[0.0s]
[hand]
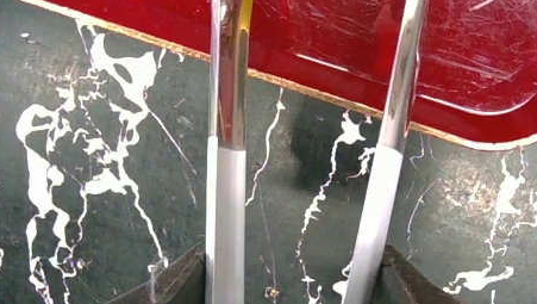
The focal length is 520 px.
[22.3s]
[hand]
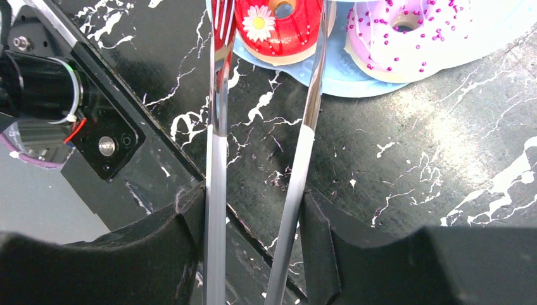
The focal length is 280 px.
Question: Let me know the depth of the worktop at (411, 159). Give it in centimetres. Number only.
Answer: 20.2

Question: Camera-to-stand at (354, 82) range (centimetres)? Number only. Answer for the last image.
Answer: 20.6

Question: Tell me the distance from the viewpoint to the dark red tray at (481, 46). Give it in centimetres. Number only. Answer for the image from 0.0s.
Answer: 17.7

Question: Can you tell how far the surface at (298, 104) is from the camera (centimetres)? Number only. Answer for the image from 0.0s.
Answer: 20.2

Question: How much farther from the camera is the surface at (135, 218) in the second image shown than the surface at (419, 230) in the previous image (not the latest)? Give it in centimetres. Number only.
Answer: 7.9

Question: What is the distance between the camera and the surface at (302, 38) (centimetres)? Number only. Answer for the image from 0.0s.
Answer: 19.2

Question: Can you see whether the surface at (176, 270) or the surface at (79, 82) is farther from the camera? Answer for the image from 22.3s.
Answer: surface at (79, 82)

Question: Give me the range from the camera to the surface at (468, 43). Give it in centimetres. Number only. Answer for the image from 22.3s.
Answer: 16.6

